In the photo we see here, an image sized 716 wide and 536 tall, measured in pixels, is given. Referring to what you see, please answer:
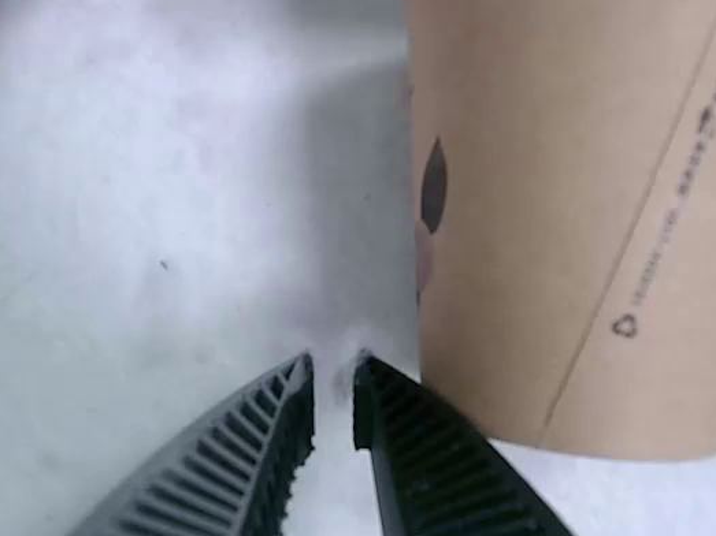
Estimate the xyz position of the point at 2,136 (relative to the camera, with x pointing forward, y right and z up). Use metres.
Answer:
(0.131, -0.076, 0.028)

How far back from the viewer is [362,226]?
137mm

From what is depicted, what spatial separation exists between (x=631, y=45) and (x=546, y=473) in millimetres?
92

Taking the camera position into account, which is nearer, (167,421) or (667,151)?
(667,151)

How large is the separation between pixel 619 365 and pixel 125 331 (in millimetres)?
96

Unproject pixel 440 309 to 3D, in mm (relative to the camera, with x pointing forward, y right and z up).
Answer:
(105, 14, -7)

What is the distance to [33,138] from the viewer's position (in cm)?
13.1

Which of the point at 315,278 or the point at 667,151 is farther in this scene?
the point at 315,278

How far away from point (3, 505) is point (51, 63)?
0.309ft

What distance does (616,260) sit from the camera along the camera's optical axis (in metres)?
0.087

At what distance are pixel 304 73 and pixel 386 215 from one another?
0.121 ft

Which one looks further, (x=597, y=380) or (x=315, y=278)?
(x=315, y=278)

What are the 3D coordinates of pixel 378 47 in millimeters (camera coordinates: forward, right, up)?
(140, 5, 50)

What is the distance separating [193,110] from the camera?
134 mm

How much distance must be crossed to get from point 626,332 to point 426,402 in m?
0.036

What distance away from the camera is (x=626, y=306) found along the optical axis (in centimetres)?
8.8

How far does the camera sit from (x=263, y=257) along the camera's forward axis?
13.5 centimetres

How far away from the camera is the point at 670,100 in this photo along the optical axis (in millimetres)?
84

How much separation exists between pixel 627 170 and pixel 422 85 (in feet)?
0.119

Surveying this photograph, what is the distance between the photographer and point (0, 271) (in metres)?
0.130

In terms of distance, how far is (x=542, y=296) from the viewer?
91 millimetres
